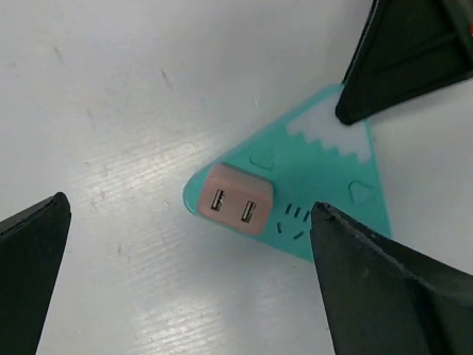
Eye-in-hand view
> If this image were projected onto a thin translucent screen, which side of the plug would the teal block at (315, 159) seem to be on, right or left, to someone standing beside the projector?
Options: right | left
right
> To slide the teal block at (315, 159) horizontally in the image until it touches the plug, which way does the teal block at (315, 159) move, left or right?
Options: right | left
left
